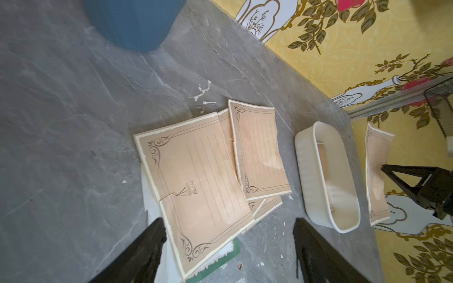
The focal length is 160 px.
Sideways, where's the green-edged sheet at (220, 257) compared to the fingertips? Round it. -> left by 1 cm
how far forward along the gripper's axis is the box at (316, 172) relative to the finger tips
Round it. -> 22 cm
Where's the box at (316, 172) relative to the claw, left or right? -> right
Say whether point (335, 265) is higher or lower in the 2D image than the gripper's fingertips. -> lower
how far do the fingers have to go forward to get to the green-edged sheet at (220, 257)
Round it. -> 7 cm
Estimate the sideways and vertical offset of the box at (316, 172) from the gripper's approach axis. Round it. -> right by 20 cm and down by 13 cm
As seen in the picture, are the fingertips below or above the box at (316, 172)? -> below
